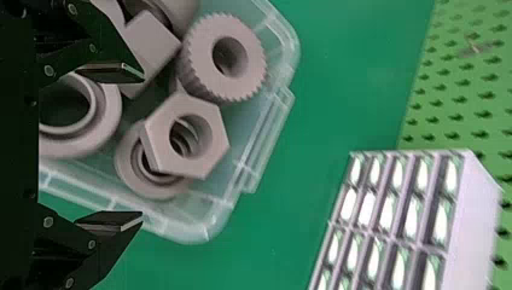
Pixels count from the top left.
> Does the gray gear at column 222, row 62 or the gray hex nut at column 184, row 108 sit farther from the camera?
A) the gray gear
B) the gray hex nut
A
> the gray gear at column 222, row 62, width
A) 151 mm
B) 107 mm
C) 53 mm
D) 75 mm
B
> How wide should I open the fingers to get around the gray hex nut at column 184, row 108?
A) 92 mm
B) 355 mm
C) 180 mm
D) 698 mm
A
